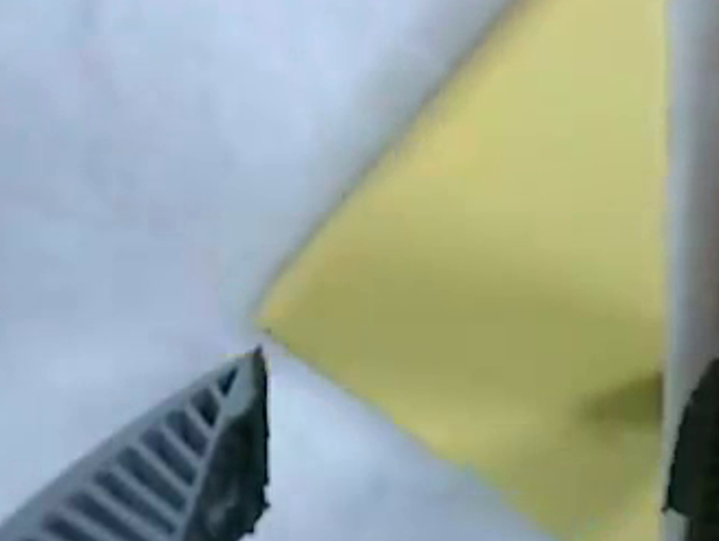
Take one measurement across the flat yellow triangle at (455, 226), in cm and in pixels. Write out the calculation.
True size ≈ 4.4 cm
Opposite edges: (319, 225), (668, 229)
Size in the image = sqrt((668 - 319)^2 + (229 - 225)^2) = 349 px
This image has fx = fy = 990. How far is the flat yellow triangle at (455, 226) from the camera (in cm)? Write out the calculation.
Depth = focal length * true size / size in the image = 990 * 4.4 / 349 = 12.5 cm
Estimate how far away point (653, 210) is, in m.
0.124
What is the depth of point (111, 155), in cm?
12.5
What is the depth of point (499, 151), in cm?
12.1
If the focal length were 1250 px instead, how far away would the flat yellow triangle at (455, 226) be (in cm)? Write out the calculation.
Depth = focal length * true size / size in the image = 1250 * 4.4 / 349 = 15.8 cm
